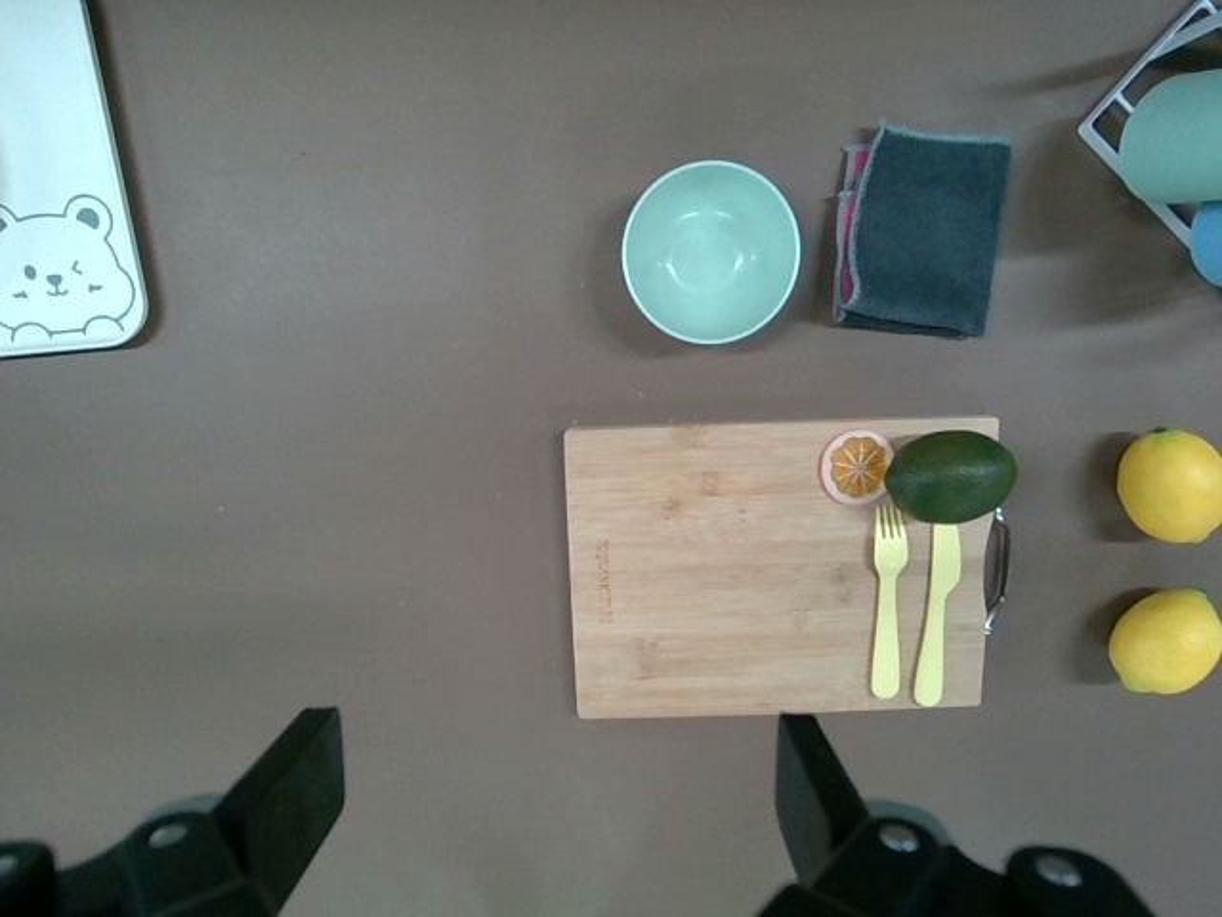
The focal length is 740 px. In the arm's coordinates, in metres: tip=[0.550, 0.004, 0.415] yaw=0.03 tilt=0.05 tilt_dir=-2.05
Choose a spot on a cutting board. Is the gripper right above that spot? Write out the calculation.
Cutting board: at (722, 581)
Going straight down, the gripper lands at: (608, 456)
Gap right in the picture ~ 0.088 m
Gap up in the picture ~ -0.101 m
Picture right, in the arm's axes = (cos(yaw), sin(yaw)) = (cos(0.03), sin(0.03)) = (1.000, 0.030)
Picture up, in the arm's axes = (-sin(yaw), cos(yaw)) = (-0.030, 1.000)
Move = gap right * picture right + gap up * picture up = 0.088 * (1.000, 0.030) + (-0.101) * (-0.030, 1.000) = (0.091, -0.098) m
New position = tip + move = (0.550, 0.004) + (0.091, -0.098) = (0.641, -0.094) m
Distance to move = sqrt(0.091**2 + (-0.098)**2) = 0.134 m
Lined up (within 0.02 m)? 0.134 >= 0.02, so no
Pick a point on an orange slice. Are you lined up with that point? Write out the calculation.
Orange slice: at (854, 459)
Going straight down, the gripper lands at: (608, 456)
Gap right in the picture ~ 0.185 m
Gap up in the picture ~ -0.004 m
Picture right, in the arm's axes = (cos(yaw), sin(yaw)) = (cos(0.03), sin(0.03)) = (1.000, 0.030)
Picture up, in the arm's axes = (-sin(yaw), cos(yaw)) = (-0.030, 1.000)
Move = gap right * picture right + gap up * picture up = 0.185 * (1.000, 0.030) + (-0.004) * (-0.030, 1.000) = (0.185, 0.002) m
New position = tip + move = (0.550, 0.004) + (0.185, 0.002) = (0.735, 0.006) m
Distance to move = sqrt(0.185**2 + 0.002**2) = 0.185 m
Lined up (within 0.02 m)? 0.185 >= 0.02, so no
